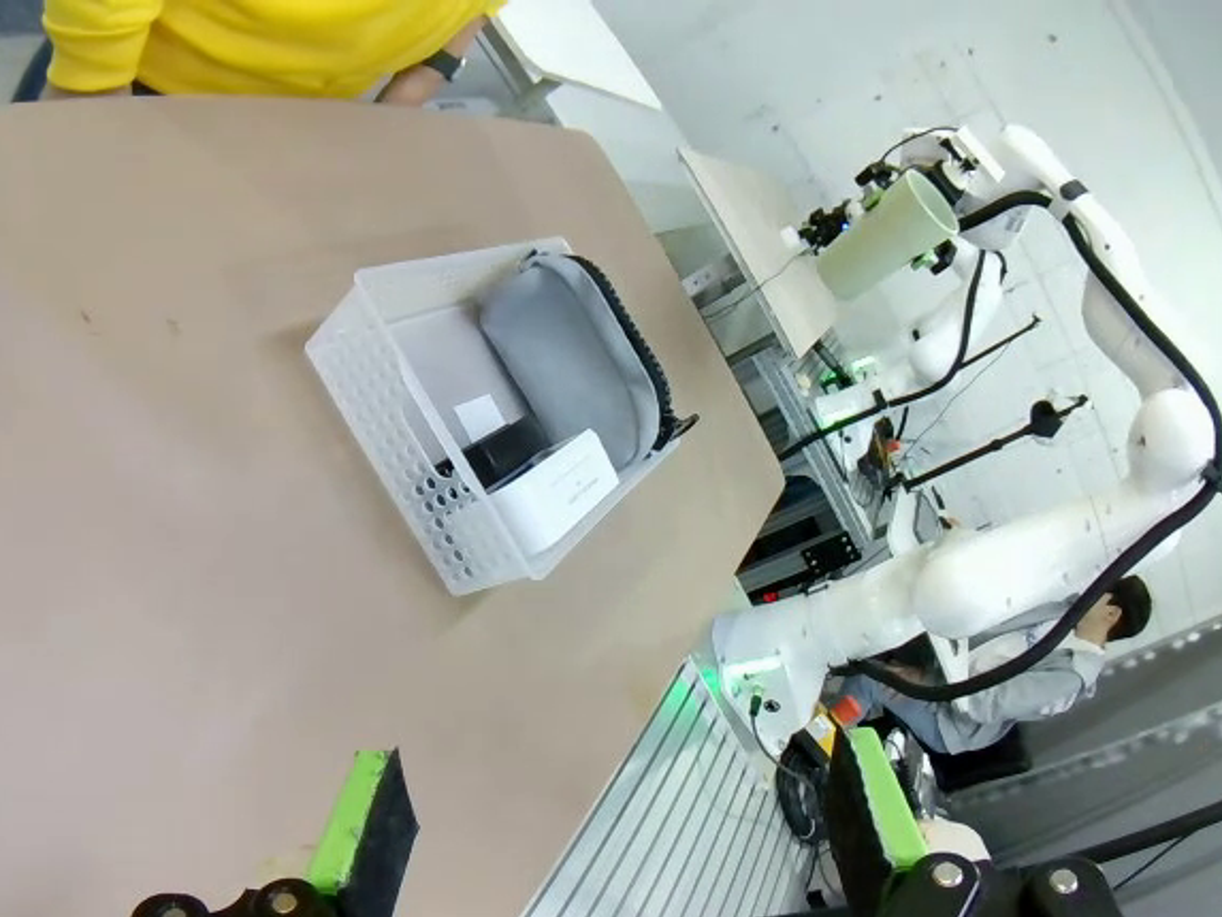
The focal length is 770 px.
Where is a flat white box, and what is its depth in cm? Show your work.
Position in the image: (564, 483)
Edge pixels: (538, 464), (580, 521)
Size in the image = √((580 - 538)² + (521 - 464)²) = 71 px
Actual size ≈ 4.7 cm
Depth = focal length · actual size / size in the image = 770 · 4.7 / 71 = 51.0 cm
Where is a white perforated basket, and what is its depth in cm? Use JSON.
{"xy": [399, 408], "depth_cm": 45.1}
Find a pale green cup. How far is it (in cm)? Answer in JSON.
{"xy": [883, 233], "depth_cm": 75.9}
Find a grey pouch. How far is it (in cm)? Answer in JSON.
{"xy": [564, 369], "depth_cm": 61.7}
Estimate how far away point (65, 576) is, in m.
0.305
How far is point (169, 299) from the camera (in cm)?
40.0
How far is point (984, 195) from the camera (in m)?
0.777
